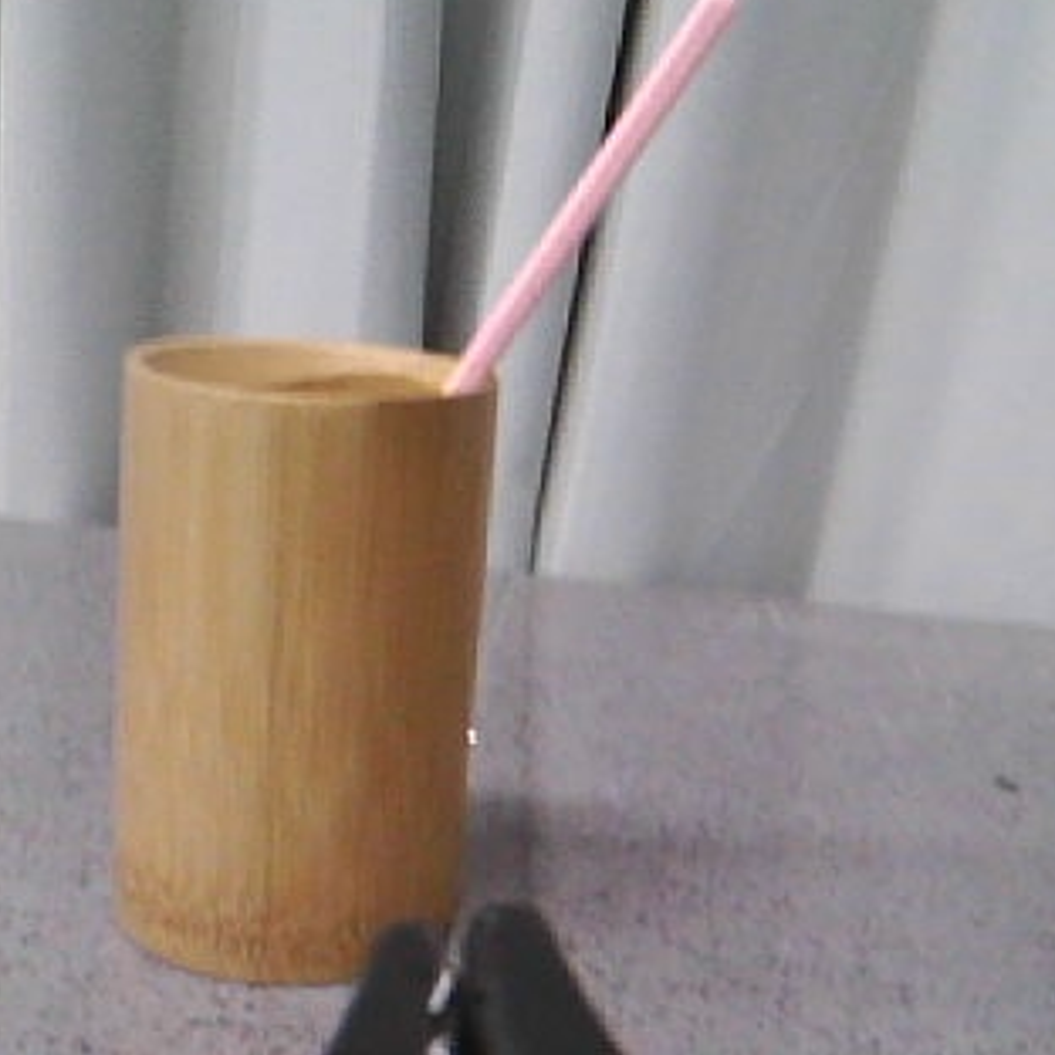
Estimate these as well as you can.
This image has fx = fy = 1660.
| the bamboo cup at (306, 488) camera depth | 32.1 centimeters |
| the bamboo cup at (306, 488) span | 14.5 centimeters |
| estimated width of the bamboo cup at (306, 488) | 7.4 centimeters |
